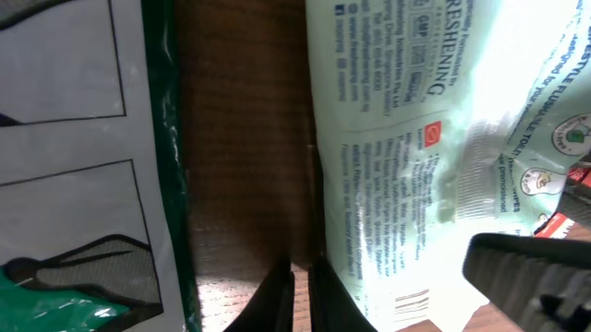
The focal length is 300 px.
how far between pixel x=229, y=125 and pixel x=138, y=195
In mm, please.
approx. 25 mm
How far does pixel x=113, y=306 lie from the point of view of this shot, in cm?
approx. 6.3 cm
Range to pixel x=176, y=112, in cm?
approx. 6.3 cm
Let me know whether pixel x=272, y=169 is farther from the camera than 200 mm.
no
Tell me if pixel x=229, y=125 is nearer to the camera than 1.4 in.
no
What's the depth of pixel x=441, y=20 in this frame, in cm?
approx. 5.5 cm
